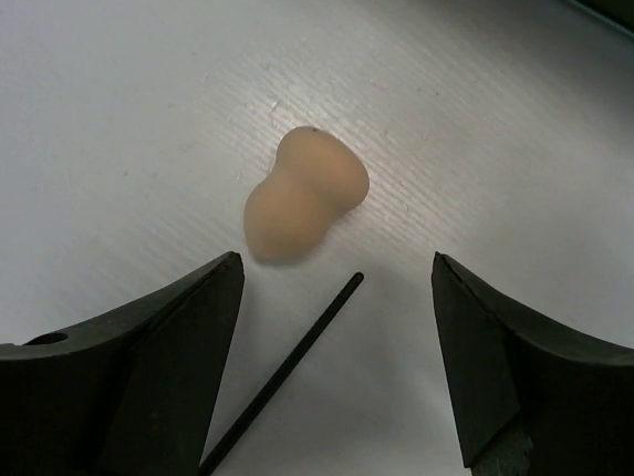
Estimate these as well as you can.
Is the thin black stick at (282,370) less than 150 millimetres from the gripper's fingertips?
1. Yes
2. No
1
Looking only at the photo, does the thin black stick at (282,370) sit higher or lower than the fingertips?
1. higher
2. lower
2
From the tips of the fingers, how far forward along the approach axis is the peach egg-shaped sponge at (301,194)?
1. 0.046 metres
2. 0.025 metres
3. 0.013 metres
2
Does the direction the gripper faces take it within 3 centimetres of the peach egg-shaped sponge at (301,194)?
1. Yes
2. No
1
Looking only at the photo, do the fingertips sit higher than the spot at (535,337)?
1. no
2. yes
2
